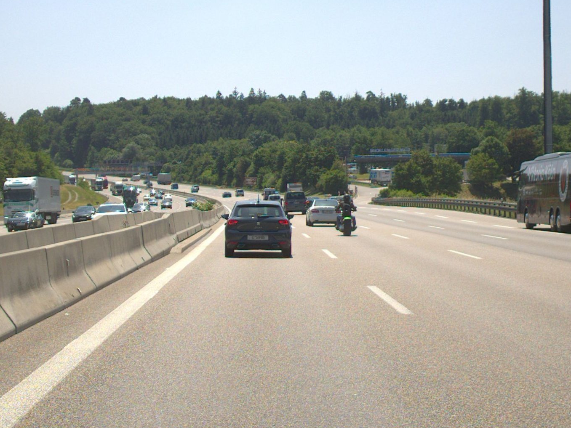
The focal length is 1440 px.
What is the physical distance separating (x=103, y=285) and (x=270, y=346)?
784cm

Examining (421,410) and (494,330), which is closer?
(421,410)

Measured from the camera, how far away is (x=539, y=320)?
58.7 feet

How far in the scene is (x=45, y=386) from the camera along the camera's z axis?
11293mm

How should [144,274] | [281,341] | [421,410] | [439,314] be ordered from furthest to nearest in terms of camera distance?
[144,274]
[439,314]
[281,341]
[421,410]

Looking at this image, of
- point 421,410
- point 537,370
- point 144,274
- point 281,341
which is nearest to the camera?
point 421,410

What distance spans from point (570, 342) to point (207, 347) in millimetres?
3854

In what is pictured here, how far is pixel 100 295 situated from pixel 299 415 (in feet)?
37.7

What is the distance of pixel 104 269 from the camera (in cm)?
2271

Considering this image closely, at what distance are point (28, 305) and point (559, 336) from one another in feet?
19.2

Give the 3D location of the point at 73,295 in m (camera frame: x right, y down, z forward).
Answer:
(-2.78, 1.06, 18.84)

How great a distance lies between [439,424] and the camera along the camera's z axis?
9.62m

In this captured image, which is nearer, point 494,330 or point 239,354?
point 239,354

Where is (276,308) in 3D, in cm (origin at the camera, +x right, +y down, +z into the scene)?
(-13, 125, 1912)

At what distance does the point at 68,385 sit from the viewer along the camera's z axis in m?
11.4

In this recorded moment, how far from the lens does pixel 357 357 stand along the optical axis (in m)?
13.5

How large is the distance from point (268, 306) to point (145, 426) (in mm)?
10314

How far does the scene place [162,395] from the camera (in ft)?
35.7

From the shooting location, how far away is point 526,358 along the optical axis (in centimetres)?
1357

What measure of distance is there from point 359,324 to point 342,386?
5.49m

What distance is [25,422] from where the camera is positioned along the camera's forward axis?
9526 mm

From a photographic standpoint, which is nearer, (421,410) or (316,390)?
(421,410)

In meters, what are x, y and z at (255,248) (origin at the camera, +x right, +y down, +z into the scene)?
(-0.72, 0.84, 35.28)
